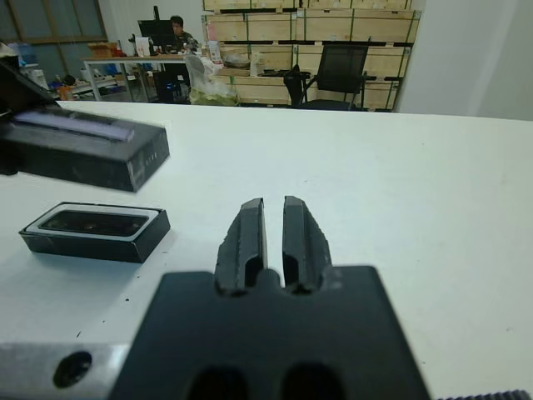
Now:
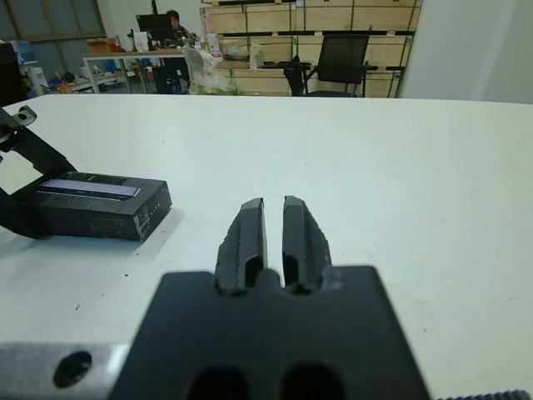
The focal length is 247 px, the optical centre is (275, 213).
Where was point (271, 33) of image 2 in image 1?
[271, 42]
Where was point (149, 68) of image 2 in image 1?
[150, 73]
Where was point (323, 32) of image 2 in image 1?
[323, 42]
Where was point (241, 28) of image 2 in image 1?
[242, 36]
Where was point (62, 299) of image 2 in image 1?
[61, 325]
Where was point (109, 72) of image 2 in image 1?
[110, 76]
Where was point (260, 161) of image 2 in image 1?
[261, 176]
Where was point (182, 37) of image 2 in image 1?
[184, 44]
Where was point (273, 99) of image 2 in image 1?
[274, 111]
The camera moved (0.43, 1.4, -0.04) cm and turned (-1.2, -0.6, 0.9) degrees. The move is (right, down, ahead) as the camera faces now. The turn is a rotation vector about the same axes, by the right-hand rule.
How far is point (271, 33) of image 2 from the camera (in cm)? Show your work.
In image 1: (271, 42)
Lens distortion: small
Without the rotation = (271, 42) rotated by (1.2, 0.6, -0.9) degrees = (271, 34)
Shift in y = 34 - 33 = 1 px, too small to triangulate
Estimated depth ~ 244.3 cm
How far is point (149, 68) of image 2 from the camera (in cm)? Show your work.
In image 1: (150, 73)
Lens distortion: small
Without the rotation = (150, 73) rotated by (1.2, 0.6, -0.9) degrees = (150, 69)
Shift in x = 150 - 149 = 1 px, too small to triangulate
Estimated depth ~ 346.1 cm
